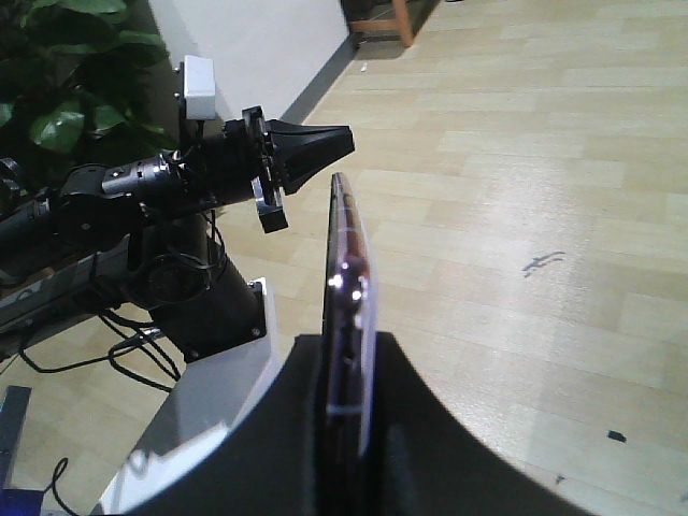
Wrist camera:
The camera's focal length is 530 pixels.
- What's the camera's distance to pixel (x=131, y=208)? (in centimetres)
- 43.7 centimetres.
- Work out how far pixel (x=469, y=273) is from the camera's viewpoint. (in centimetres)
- 152.0 centimetres.
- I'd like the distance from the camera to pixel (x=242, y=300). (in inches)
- 20.9 inches.
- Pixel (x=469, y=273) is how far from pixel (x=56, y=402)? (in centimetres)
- 131.4 centimetres.
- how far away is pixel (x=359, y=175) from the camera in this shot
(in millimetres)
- 1986 millimetres.
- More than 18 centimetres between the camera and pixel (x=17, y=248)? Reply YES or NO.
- YES.
